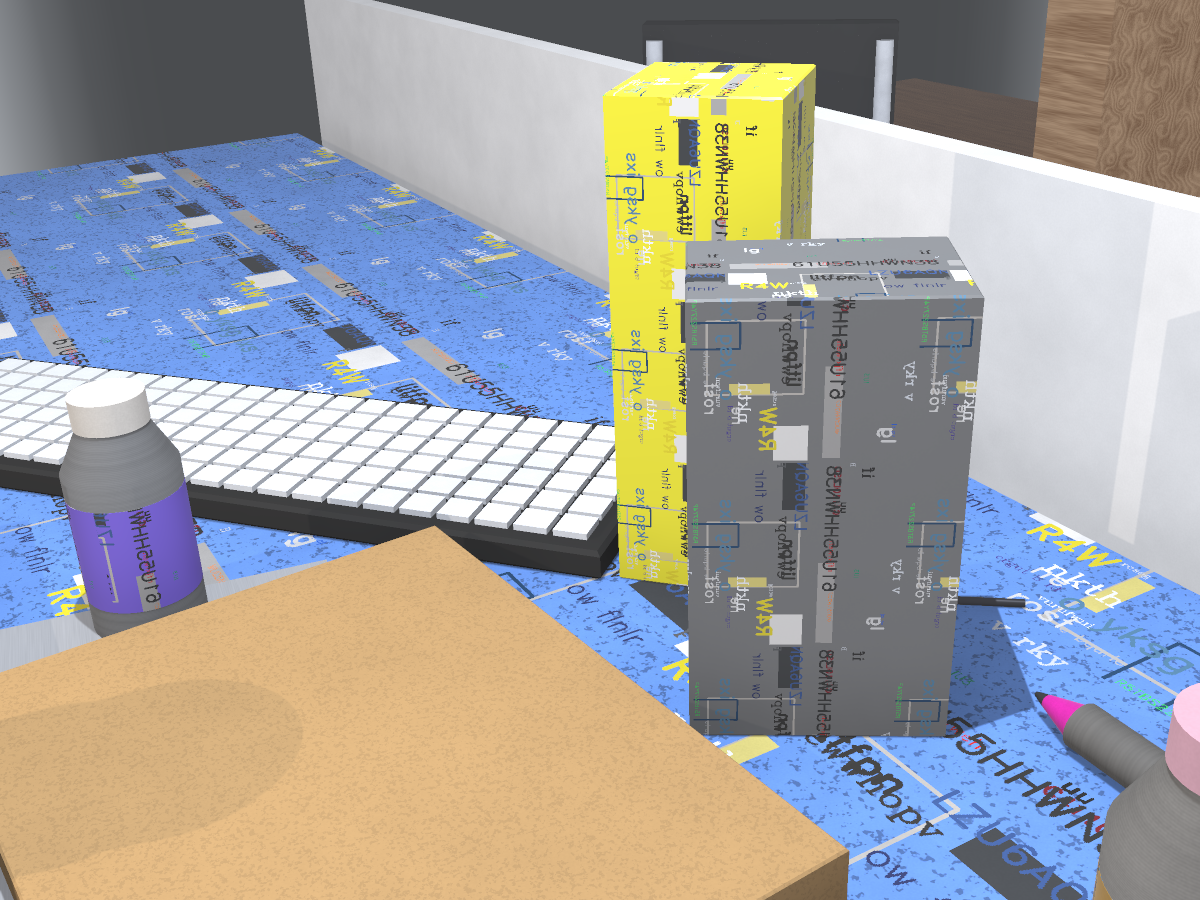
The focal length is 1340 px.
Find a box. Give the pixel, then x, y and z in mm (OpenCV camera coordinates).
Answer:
(826, 481), at (74, 10, 438)

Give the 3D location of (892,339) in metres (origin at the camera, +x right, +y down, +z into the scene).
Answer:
(0.090, -0.034, 0.416)

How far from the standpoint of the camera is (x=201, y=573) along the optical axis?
0.567 meters

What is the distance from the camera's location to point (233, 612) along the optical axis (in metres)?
0.531

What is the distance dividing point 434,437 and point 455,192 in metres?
0.561

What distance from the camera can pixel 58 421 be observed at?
725 millimetres

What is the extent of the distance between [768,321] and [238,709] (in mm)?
229

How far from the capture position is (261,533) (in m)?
0.637

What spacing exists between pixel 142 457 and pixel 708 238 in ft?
0.774

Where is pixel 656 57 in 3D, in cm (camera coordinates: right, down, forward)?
(9.5, -65.8, 225.4)

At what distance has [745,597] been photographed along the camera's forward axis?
0.459 metres

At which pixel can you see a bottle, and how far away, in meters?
(128, 509), 0.526 meters

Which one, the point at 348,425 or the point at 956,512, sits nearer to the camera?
the point at 956,512

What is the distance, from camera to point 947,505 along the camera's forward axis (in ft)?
1.441

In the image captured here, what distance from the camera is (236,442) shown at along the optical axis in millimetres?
694

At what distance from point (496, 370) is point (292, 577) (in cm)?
28.6

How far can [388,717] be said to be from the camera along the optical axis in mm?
464

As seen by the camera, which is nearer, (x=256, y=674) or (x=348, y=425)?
(x=256, y=674)

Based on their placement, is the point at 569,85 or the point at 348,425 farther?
the point at 569,85
